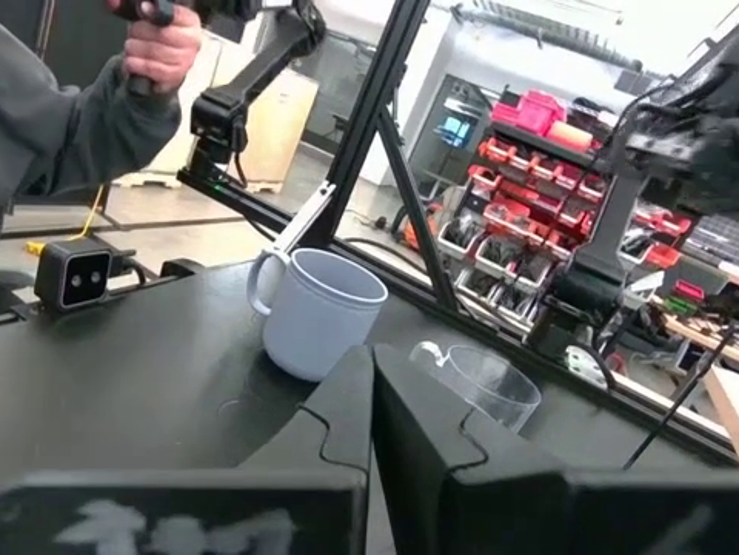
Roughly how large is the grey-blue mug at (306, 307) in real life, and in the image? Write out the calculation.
Actual span ≈ 10.7 cm
Edges: (278, 364), (333, 255)
Apparent span = sqrt((333 - 278)^2 + (364 - 255)^2) = 122 px
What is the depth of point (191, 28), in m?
0.466
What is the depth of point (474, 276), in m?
2.187
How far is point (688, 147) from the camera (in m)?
0.381
